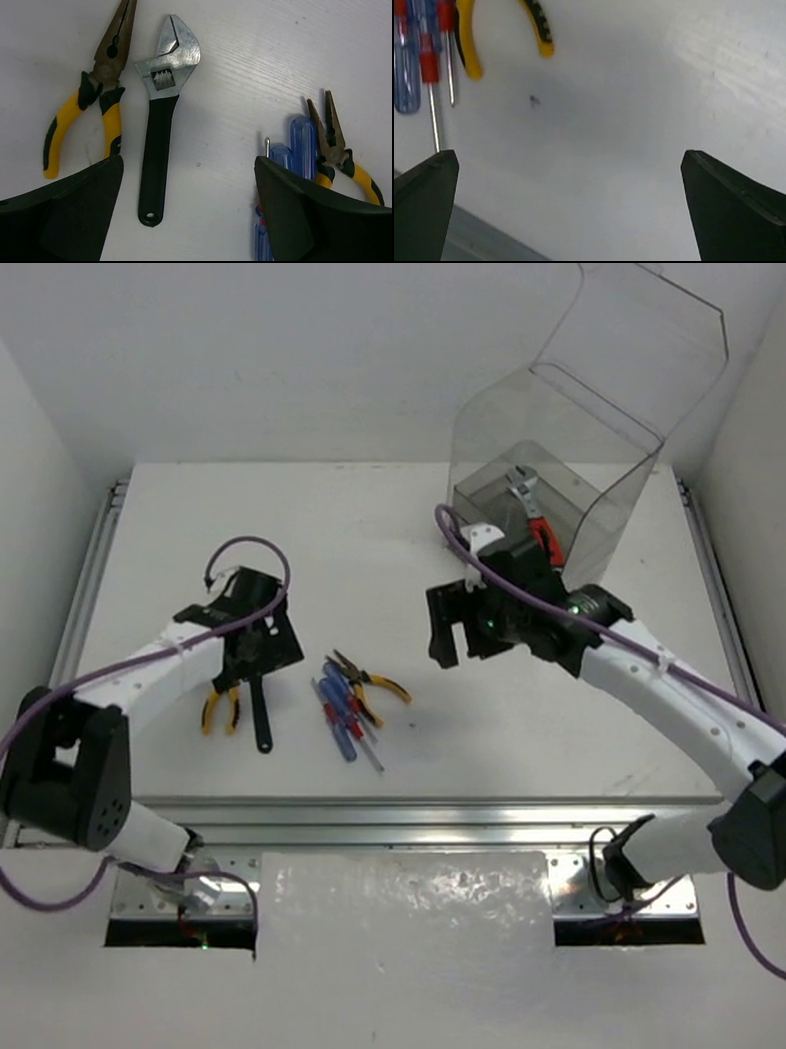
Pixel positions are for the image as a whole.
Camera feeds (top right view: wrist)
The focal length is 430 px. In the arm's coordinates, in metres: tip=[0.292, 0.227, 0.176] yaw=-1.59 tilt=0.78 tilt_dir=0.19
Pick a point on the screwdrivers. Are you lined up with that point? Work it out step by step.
Screwdrivers: pixel (422, 35)
Going straight down, the gripper lands at: (618, 103)
Gap right in the picture ≈ -0.153 m
Gap up in the picture ≈ 0.055 m
Picture right, in the arm's axes = (cos(yaw), sin(yaw)) = (cos(-1.59), sin(-1.59)) = (-0.019, -1.000)
Picture up, in the arm's axes = (-sin(yaw), cos(yaw)) = (1.000, -0.019)
Move = gap right × picture right + gap up × picture up = -0.153 × (-0.019, -1.000) + 0.055 × (1.000, -0.019) = (0.058, 0.152) m
Goal = tip + move = (0.292, 0.227) + (0.058, 0.152) = (0.350, 0.379) m
Distance to move = √(0.058² + 0.152²) = 0.163 m
Lined up (within 0.02 m)? 0.163 ≥ 0.02, so no
